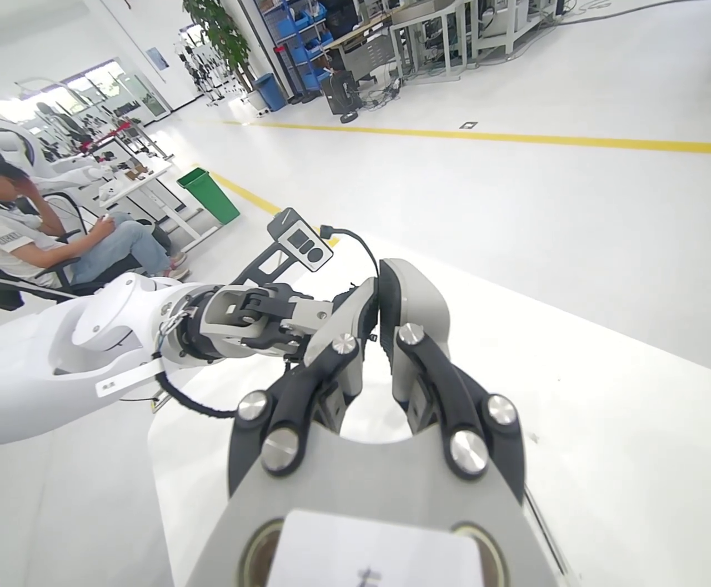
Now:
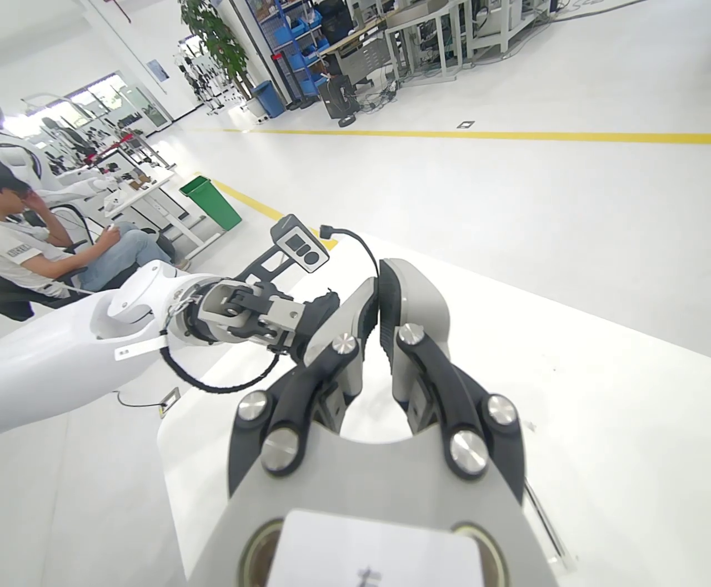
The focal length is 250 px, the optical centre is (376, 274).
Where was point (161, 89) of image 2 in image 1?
[161, 78]
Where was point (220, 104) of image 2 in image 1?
[220, 96]
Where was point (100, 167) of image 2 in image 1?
[95, 155]
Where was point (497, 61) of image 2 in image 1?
[502, 62]
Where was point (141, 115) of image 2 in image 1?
[139, 104]
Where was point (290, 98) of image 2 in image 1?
[291, 91]
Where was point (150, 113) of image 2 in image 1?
[148, 102]
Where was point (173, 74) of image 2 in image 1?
[172, 63]
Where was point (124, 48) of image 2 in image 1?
[124, 34]
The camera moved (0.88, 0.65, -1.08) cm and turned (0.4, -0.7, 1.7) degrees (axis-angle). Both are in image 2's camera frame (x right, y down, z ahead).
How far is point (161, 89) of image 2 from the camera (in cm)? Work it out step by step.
In image 1: (161, 78)
Lens distortion: small
Without the rotation = (161, 78) rotated by (-0.4, 0.7, -1.7) degrees = (162, 89)
Disparity in x = 162 - 161 = 1 px, too small to triangulate
Depth by eye ≈ 518.7 cm
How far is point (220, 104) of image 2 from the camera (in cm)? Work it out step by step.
In image 1: (220, 96)
Lens distortion: small
Without the rotation = (220, 96) rotated by (-0.4, 0.7, -1.7) degrees = (220, 105)
Disparity in y = 105 - 104 = 1 px, too small to triangulate
Depth by eye ≈ 571.7 cm
